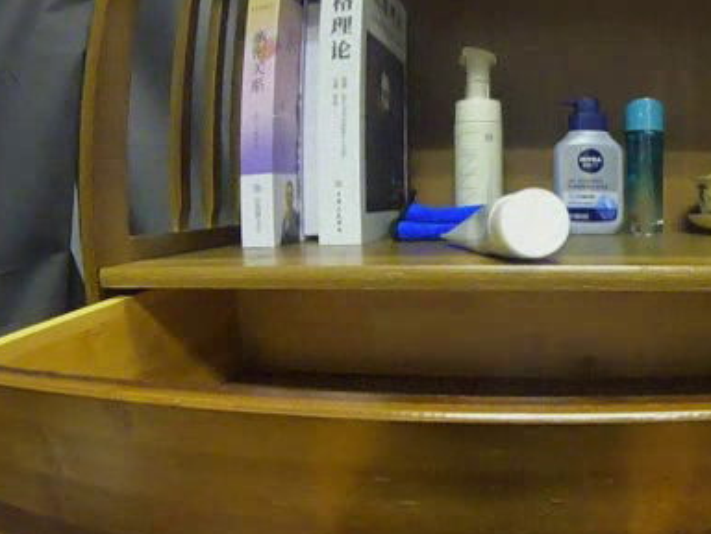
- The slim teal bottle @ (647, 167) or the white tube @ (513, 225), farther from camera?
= slim teal bottle
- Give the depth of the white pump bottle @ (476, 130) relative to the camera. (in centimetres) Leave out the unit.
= 52
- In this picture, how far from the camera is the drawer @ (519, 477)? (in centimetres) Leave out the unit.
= 13
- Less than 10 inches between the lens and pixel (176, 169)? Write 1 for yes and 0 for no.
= 0
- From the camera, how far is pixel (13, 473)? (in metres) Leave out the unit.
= 0.18
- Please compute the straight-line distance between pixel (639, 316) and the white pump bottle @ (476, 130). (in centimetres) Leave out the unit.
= 24
